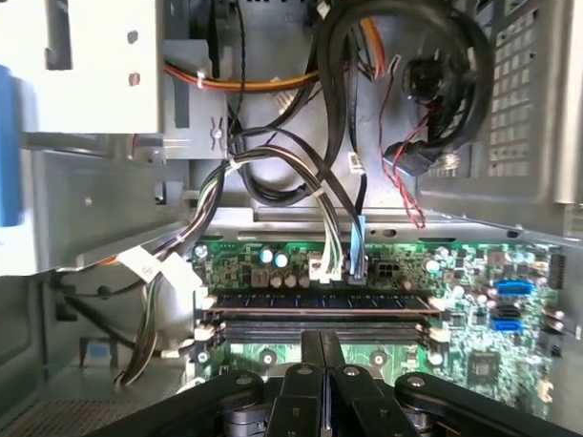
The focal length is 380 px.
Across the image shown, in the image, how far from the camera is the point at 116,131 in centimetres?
9.8

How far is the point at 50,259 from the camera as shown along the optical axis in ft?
0.350

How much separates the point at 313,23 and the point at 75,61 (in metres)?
0.176

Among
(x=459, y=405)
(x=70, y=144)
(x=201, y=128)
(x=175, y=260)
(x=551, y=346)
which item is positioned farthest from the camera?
(x=551, y=346)

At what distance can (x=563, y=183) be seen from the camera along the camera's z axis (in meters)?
0.111

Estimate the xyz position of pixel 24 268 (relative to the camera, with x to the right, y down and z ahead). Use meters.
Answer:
(-0.072, 0.013, 0.100)

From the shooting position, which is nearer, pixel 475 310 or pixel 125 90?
pixel 125 90

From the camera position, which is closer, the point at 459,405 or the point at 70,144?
the point at 459,405

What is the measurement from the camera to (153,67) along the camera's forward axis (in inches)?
3.72

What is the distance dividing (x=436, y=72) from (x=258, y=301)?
16.6 cm

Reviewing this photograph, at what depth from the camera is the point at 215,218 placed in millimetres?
251

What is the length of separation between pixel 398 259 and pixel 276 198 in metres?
0.089

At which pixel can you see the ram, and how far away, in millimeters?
(322,301), 233 millimeters

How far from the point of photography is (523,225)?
0.134 metres

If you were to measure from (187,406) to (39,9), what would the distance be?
0.344 ft

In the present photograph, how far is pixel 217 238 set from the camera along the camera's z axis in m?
0.250

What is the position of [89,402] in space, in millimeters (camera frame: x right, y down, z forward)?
(-122, 111, 223)

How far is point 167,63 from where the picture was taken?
191 millimetres
